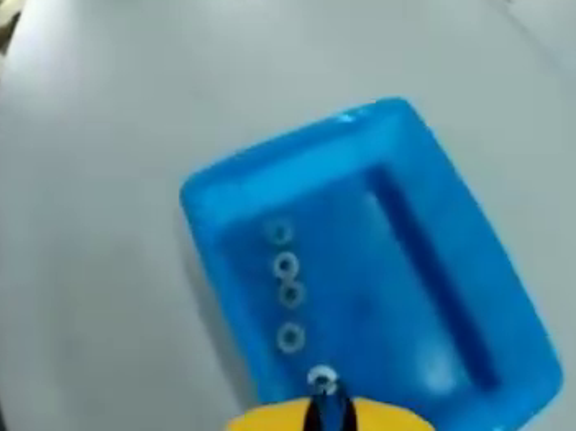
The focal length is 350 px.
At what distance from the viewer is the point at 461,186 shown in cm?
14.5

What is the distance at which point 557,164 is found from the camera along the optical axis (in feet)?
0.675

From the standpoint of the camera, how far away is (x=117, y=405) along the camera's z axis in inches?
6.74

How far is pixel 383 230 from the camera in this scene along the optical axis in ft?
0.639

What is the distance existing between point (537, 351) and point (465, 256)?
62 millimetres

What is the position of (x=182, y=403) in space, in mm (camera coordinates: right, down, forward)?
(-62, 105, 170)

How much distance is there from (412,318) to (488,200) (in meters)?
0.095

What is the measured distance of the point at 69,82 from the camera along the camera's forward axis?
0.275m

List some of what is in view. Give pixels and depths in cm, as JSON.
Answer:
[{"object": "container", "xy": [455, 303], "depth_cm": 17.2}, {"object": "white counter", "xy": [128, 56], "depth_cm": 27.6}]

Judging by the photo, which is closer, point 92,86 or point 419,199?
point 419,199

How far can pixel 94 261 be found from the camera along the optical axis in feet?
0.675

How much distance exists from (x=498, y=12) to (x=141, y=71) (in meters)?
0.358

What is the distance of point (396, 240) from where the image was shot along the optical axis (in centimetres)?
19.2

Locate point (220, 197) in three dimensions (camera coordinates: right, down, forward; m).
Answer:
(-0.034, -0.009, 0.175)

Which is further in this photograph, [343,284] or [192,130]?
[192,130]

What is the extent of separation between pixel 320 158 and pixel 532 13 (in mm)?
341

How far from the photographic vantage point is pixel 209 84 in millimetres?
251

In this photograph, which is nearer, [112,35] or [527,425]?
[527,425]
